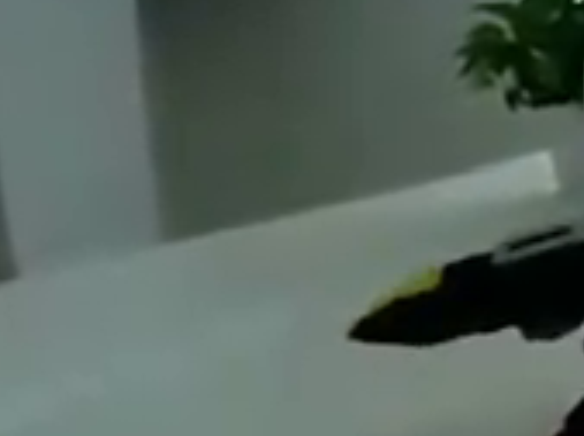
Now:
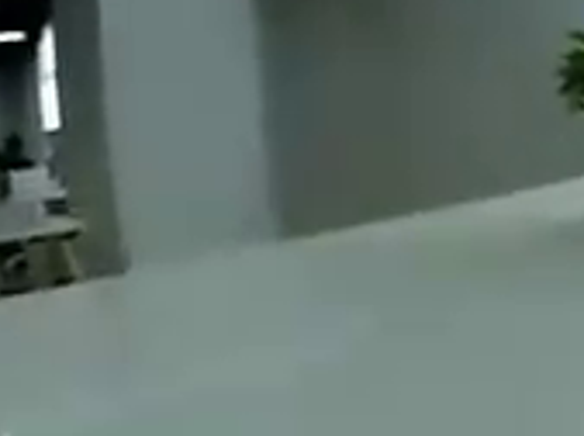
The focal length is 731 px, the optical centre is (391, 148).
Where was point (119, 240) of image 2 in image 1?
[9, 253]
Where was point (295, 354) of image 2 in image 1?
[213, 343]
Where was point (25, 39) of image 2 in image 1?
out of view
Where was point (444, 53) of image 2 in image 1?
[332, 54]
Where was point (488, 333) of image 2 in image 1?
hidden
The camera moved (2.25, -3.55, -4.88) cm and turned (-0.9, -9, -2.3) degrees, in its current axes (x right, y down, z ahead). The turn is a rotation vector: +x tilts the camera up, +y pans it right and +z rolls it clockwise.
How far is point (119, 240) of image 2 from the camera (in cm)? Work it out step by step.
Match in image 1: (9, 253)
Lens distortion: too large to triangulate
Depth ≈ 252.3 cm
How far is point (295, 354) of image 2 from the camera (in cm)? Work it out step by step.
Match in image 1: (213, 343)
Lens distortion: too large to triangulate
Depth ≈ 54.1 cm
